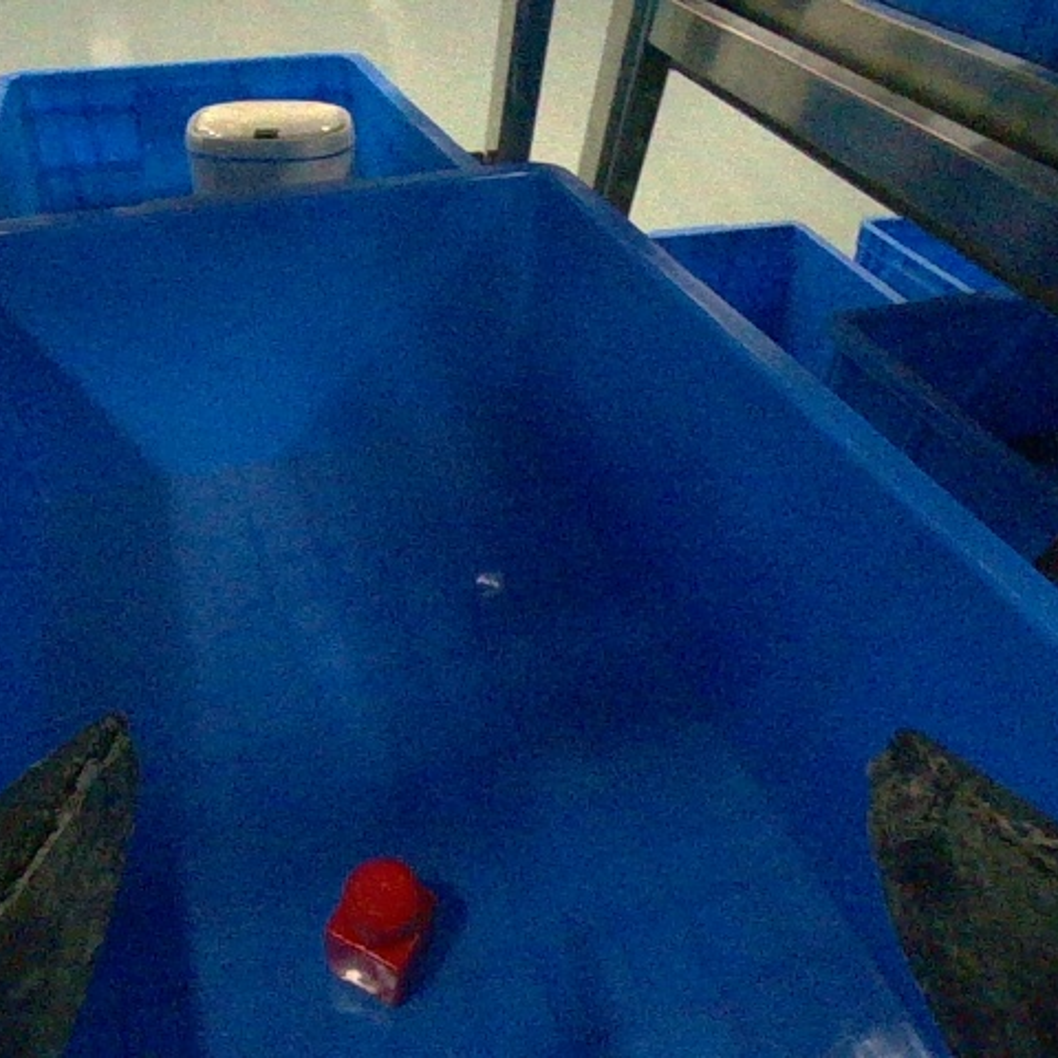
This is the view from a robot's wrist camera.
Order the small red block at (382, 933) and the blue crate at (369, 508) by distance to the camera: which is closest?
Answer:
Going with the small red block.
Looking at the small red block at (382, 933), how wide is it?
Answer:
Maybe 33 mm.
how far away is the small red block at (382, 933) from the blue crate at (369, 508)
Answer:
I get 286 mm.
